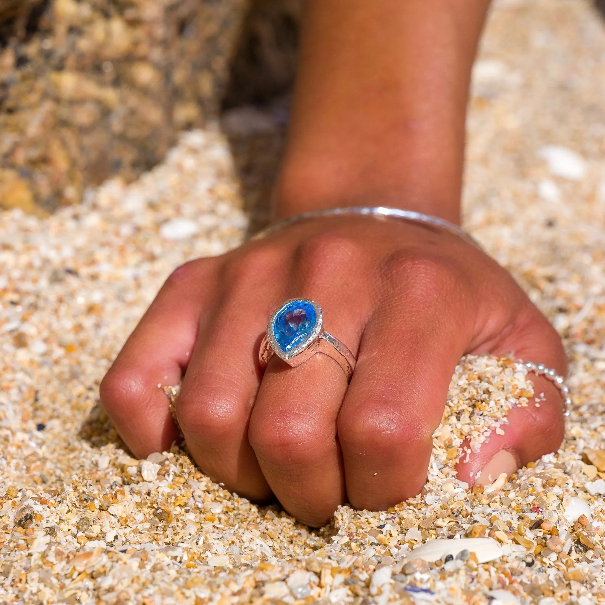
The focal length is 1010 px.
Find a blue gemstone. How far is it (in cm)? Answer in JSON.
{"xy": [294, 324], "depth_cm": 21.8}
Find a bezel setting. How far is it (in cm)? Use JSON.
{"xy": [304, 344], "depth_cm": 21.5}
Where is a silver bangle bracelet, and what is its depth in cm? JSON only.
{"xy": [376, 215], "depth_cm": 26.3}
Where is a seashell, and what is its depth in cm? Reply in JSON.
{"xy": [456, 547], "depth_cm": 20.0}
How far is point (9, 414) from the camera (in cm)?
24.7
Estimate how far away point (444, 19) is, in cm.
30.7
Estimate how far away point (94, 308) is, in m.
0.284
